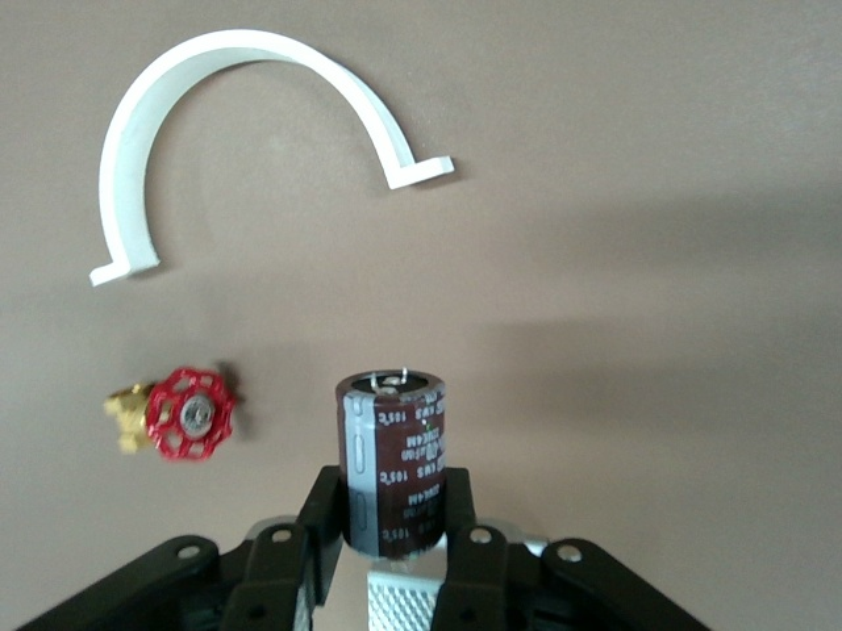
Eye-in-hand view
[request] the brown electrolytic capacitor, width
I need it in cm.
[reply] 2.8 cm
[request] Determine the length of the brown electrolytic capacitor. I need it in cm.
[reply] 5.0 cm
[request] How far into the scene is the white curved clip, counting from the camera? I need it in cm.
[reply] 23.1 cm
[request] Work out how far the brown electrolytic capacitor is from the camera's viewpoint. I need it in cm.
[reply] 12.8 cm
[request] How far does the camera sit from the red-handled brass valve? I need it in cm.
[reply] 26.4 cm
